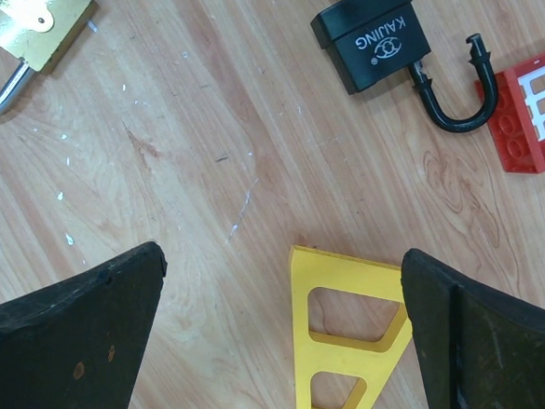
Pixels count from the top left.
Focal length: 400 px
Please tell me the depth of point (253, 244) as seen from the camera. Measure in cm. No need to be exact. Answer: 25
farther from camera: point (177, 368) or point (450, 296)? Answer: point (177, 368)
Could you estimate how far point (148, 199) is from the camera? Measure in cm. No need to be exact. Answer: 25
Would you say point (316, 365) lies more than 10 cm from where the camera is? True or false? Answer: true
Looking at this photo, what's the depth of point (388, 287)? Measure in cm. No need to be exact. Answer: 24
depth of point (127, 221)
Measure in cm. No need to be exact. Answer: 25
